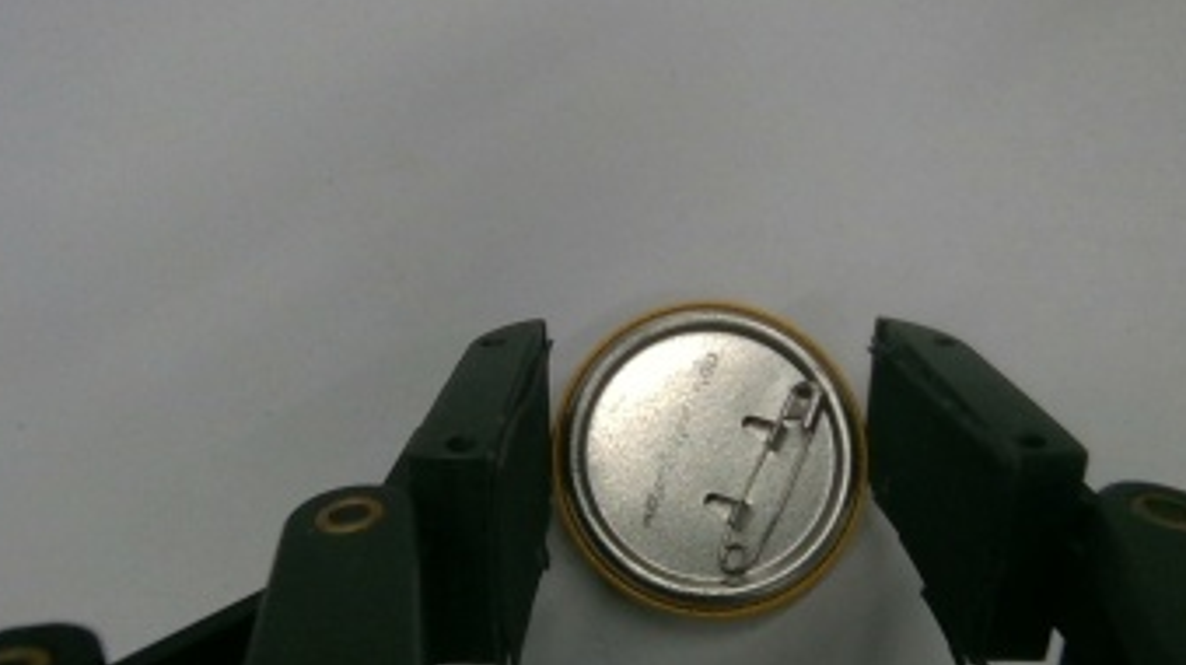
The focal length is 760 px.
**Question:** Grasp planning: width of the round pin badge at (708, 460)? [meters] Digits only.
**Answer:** 0.036

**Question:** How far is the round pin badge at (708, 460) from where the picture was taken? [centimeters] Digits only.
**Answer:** 9.3

